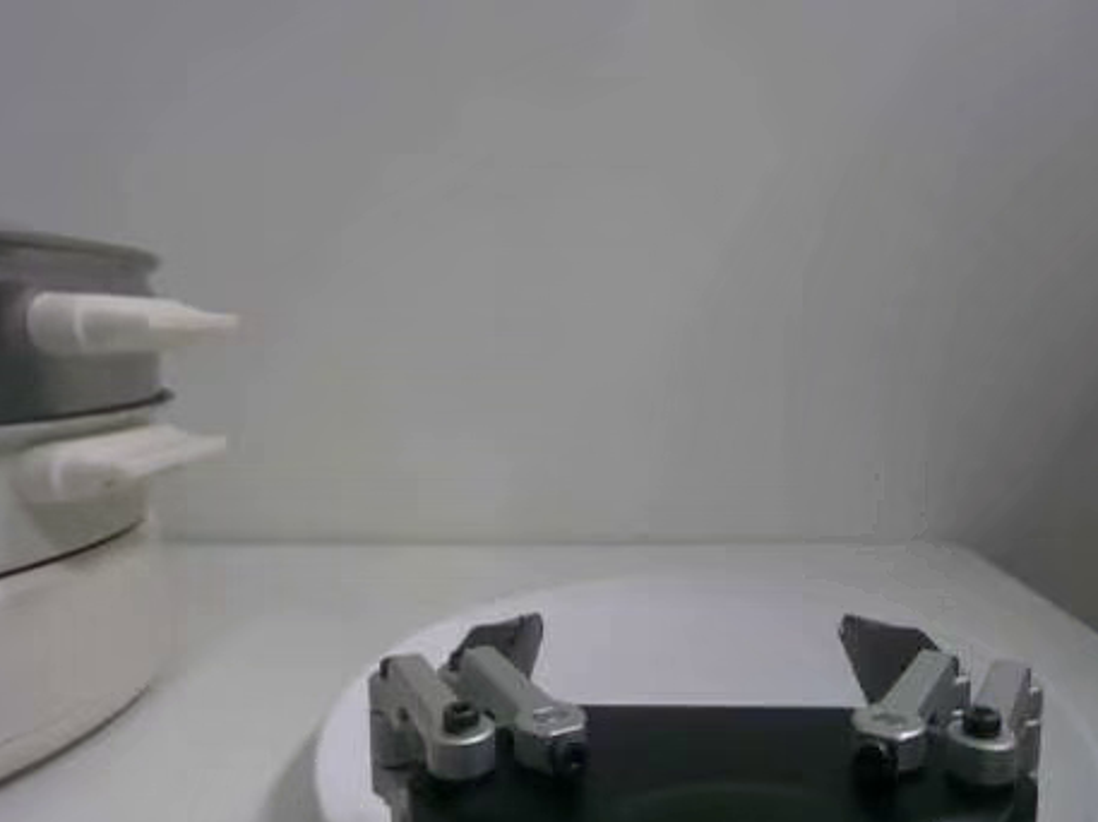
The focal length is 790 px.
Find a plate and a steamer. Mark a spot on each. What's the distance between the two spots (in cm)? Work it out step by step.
Plate: pixel (697, 650), depth ≈ 44.6 cm
Steamer: pixel (10, 529), depth ≈ 31.5 cm
Gap across the image ≈ 29.6 cm
Depth gap = 44.6 − 31.5 = 13.1 cm
Total distance = √(gap across the image² + depth gap²) = √(29.6² + 13.1²) = 32.4 cm
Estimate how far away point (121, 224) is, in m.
0.622
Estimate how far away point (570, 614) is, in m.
0.456
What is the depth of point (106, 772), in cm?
33.5
